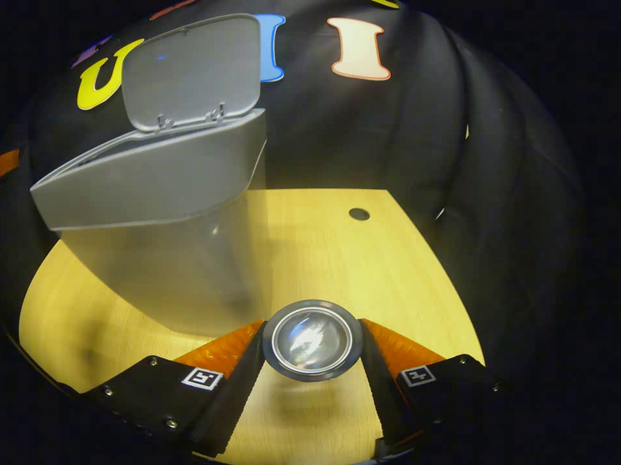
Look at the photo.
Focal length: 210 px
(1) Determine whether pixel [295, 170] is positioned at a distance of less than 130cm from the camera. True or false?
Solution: True
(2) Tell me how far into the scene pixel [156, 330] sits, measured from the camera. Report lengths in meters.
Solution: 0.213m
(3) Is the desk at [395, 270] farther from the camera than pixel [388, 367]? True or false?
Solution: True
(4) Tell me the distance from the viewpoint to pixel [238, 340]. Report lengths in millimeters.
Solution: 107mm
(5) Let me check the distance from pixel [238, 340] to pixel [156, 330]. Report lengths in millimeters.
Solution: 233mm
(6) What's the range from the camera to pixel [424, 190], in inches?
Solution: 23.8in
